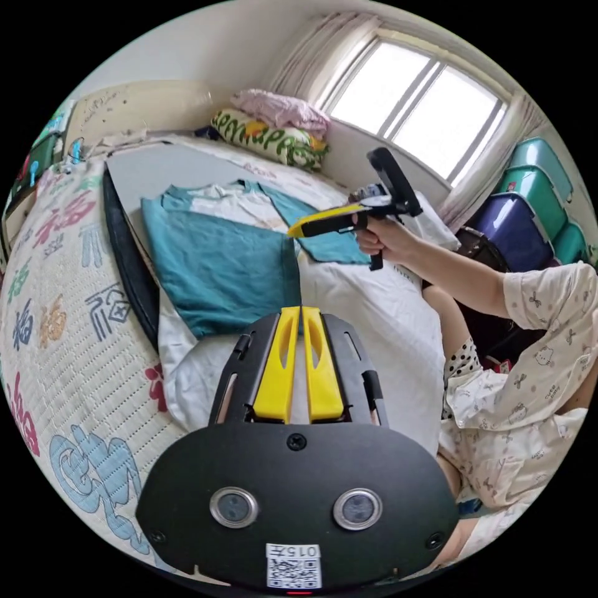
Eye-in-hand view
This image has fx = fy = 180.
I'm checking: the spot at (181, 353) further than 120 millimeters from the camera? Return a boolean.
True
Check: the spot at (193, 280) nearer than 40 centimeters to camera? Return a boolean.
True
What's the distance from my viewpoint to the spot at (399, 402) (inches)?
12.7 inches.
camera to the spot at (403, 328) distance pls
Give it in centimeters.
48.1 centimeters.
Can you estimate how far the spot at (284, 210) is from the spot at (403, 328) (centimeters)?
59.0 centimeters.
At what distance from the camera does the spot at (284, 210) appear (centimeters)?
61.2 centimeters.
